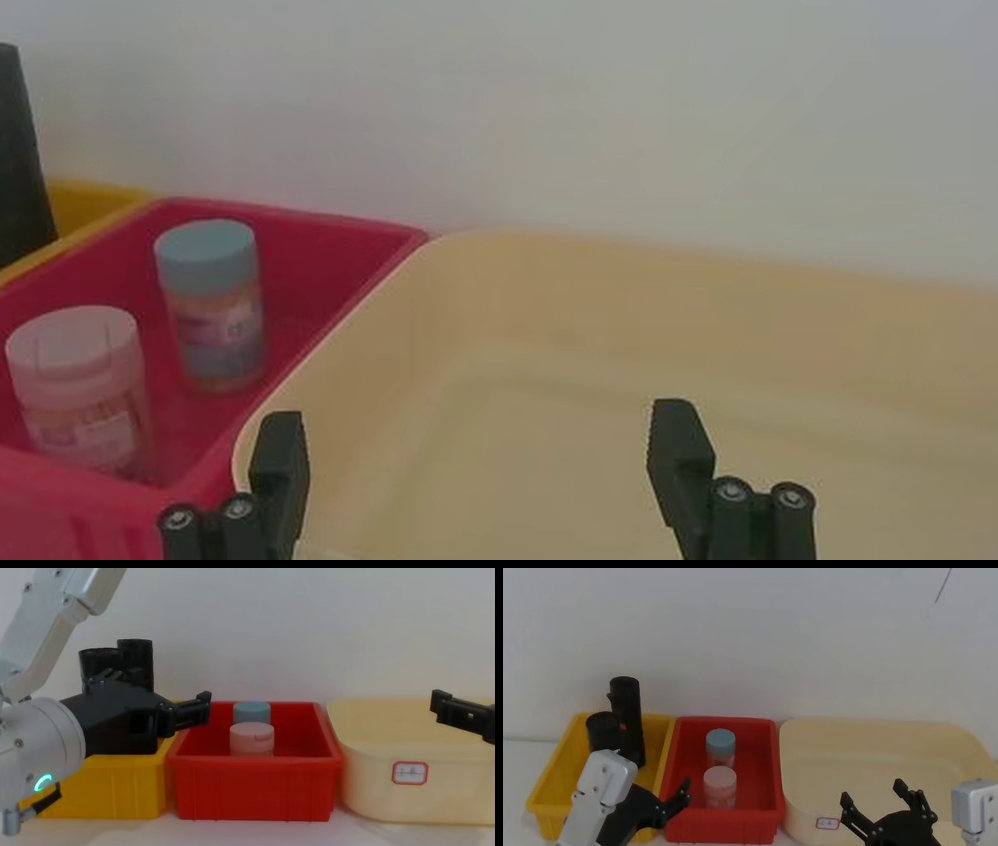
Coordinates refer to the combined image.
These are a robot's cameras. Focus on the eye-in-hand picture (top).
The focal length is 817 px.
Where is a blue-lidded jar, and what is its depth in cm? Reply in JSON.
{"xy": [207, 302], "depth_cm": 39.8}
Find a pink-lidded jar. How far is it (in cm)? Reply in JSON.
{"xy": [83, 385], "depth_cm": 31.1}
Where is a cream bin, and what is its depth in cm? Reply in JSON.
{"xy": [713, 263], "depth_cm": 40.0}
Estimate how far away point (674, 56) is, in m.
0.383
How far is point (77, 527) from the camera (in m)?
0.274
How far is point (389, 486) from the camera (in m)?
0.373
